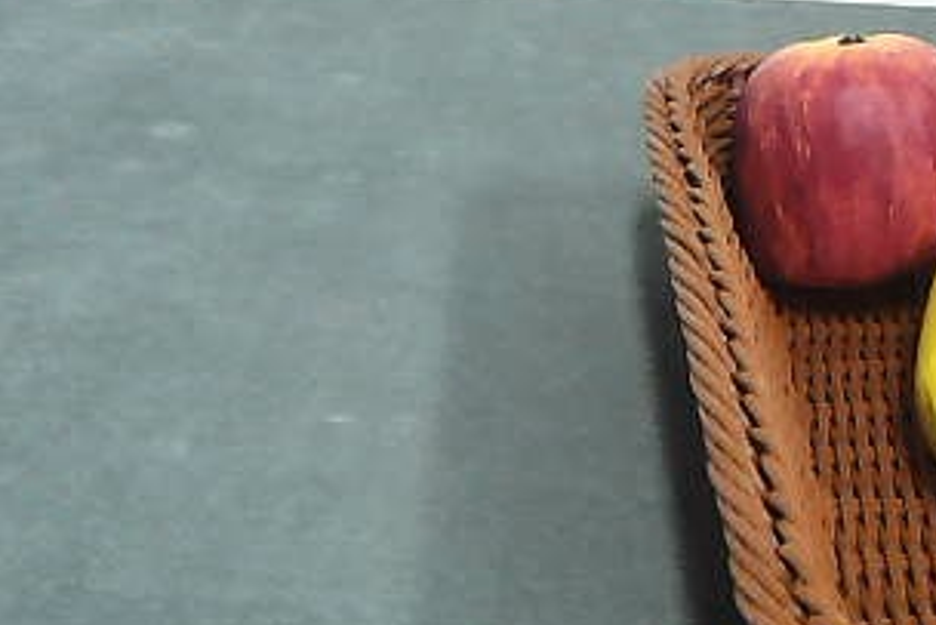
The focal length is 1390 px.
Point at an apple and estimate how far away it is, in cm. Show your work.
Pixel: (854, 127)
Edge pixels: (855, 38), (855, 284)
Span in pixels = 284 - 38 = 246 px
Real span ≈ 6.7 cm
Depth = focal length × real span / span in pixels = 1390 × 6.7 / 246 = 37.9 cm
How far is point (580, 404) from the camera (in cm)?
37.9
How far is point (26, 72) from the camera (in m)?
0.580
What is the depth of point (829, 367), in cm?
38.2
